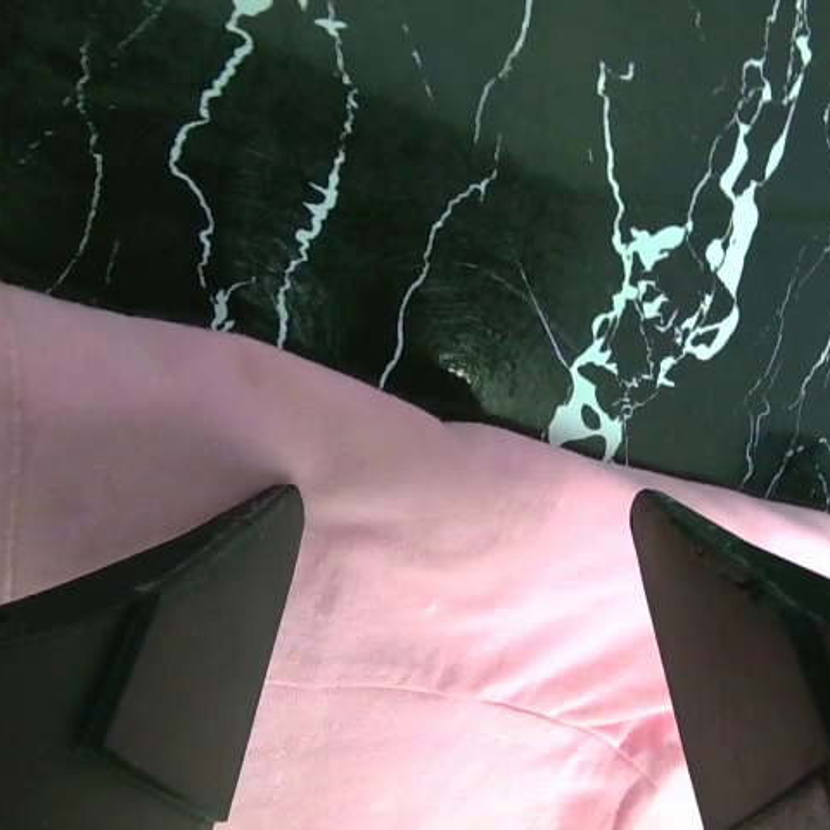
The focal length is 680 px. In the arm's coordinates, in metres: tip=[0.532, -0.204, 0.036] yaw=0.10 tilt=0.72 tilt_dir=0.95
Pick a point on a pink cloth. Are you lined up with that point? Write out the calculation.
Pink cloth: pixel (464, 682)
Going straight down, the gripper lands at: (436, 488)
Gap right in the image ≈ 0.010 m
Gap up in the image ≈ -0.062 m
Image right, in the arm's axes = (cos(yaw), sin(yaw)) = (cos(0.10), sin(0.10)) = (0.995, 0.100)
Image up, in the arm's axes = (-sin(yaw), cos(yaw)) = (-0.100, 0.995)
Move = gap right × image right + gap up × image up = 0.010 × (0.995, 0.100) + (-0.062) × (-0.100, 0.995) = (0.016, -0.061) m
Target = tip + move = (0.532, -0.204) + (0.016, -0.061) = (0.548, -0.265) m
Length of the move = √(0.016² + (-0.061)²) = 0.063 m
Lined up (within 0.02 m)? 0.063 ≥ 0.02, so no
